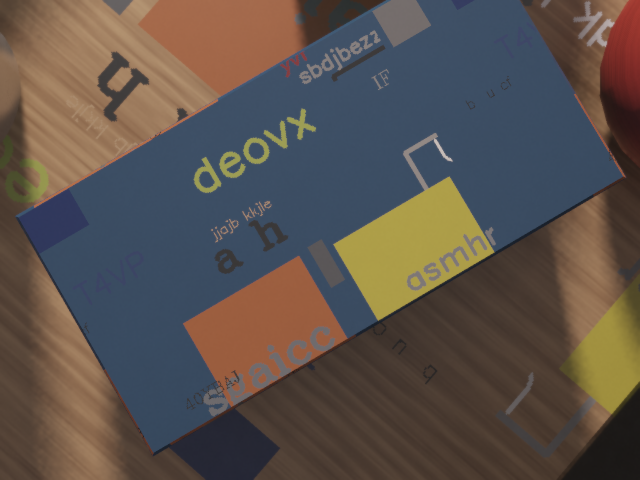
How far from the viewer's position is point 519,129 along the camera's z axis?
0.657 feet

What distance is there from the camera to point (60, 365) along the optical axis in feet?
0.896

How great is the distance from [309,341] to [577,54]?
0.146 meters

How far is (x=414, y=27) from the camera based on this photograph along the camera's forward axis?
201 mm

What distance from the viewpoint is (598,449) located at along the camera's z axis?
0.457 metres

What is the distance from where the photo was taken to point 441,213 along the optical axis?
199 mm

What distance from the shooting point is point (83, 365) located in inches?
10.75

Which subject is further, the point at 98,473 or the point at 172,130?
the point at 98,473

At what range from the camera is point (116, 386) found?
0.198 metres

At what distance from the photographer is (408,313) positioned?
0.897 feet

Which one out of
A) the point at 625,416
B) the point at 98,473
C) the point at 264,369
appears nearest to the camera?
the point at 264,369

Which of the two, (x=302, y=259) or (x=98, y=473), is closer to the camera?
(x=302, y=259)

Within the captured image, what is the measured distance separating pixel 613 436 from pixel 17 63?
1.174 feet

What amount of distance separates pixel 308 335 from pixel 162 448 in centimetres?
4.4

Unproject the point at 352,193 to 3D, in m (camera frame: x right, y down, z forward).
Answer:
(0.008, -0.011, 0.200)

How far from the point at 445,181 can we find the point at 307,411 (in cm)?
10.7

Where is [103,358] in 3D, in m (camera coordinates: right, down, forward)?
(-0.052, 0.029, 0.199)
